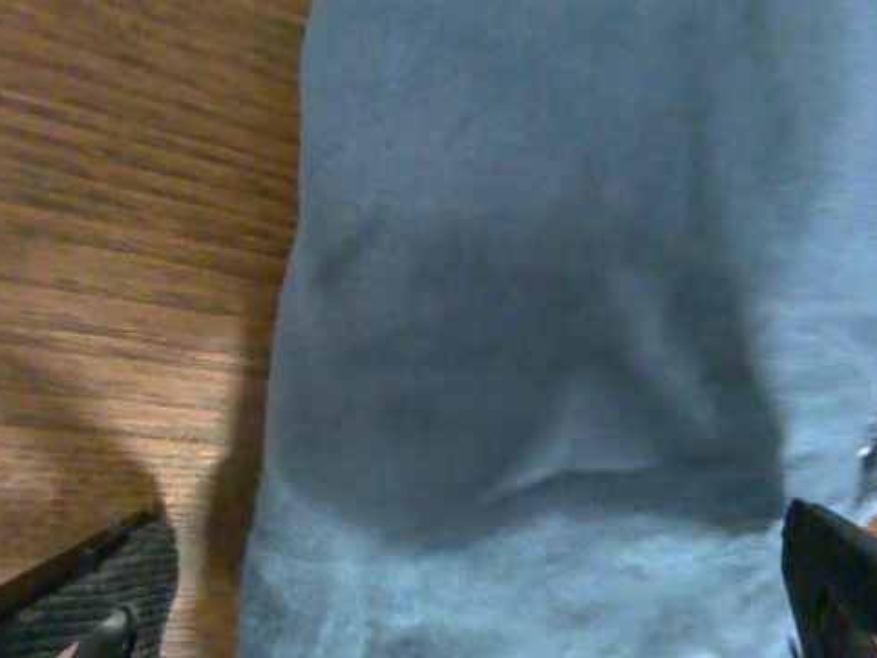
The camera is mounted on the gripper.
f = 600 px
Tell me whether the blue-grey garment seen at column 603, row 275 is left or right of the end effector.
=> Right
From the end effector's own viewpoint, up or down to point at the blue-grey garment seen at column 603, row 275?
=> Up
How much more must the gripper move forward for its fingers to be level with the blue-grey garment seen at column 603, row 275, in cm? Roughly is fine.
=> 3cm
